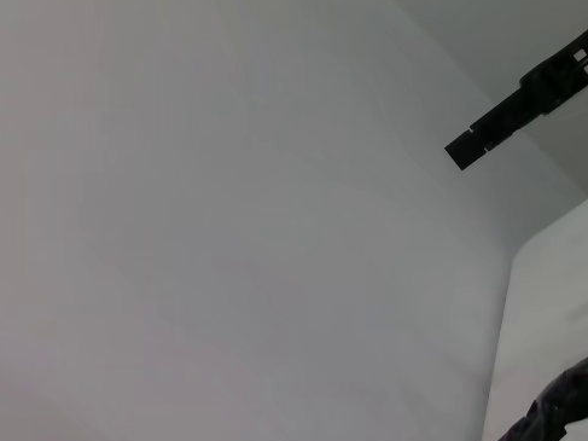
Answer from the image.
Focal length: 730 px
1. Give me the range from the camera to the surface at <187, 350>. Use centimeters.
Approximately 43 centimeters
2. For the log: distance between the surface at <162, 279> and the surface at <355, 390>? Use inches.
Approximately 6 inches
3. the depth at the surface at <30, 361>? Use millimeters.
Approximately 358 millimeters
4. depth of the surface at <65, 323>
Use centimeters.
Approximately 38 centimeters
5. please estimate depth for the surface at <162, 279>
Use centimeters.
Approximately 44 centimeters
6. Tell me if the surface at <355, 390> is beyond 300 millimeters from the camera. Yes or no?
Yes
